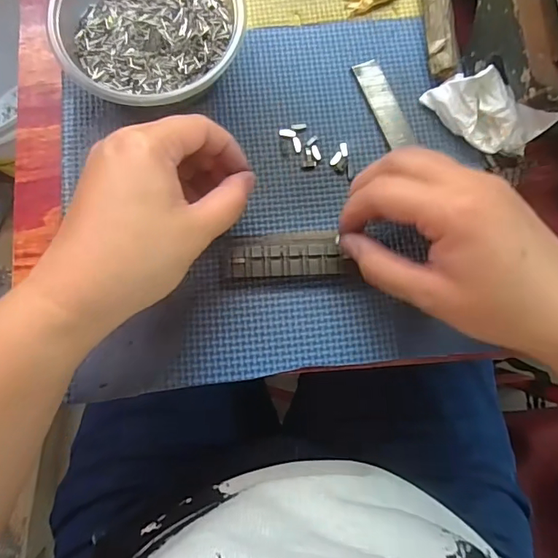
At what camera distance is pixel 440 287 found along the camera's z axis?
0.759ft

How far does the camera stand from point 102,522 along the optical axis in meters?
0.377

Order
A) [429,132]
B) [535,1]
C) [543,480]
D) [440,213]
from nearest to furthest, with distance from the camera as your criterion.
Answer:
1. [440,213]
2. [535,1]
3. [429,132]
4. [543,480]

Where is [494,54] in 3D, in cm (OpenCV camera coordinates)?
(13.2, -13.8, 28.7)

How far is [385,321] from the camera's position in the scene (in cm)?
29.0

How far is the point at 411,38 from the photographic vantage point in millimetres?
323

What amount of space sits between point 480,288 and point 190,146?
15.2 centimetres

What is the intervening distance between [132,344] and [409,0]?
304 millimetres

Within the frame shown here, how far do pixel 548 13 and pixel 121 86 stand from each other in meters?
0.245

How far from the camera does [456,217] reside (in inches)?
8.40

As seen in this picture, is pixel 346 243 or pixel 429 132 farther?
pixel 429 132

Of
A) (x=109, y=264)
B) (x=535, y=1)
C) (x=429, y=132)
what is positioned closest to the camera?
(x=109, y=264)

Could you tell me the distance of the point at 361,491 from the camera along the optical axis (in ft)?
1.077

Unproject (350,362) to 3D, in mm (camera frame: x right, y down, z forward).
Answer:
(42, 49, 286)

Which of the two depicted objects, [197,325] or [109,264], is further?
[197,325]

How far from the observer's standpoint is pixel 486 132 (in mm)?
306

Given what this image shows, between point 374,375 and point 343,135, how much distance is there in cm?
20.4

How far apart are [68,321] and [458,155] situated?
261mm

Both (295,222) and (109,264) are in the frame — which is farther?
(295,222)

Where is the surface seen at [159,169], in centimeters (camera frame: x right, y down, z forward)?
(-5.3, -4.9, 20.1)

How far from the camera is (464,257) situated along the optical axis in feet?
0.715

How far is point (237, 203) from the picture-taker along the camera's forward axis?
0.788 feet

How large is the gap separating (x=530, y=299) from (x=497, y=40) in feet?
0.544
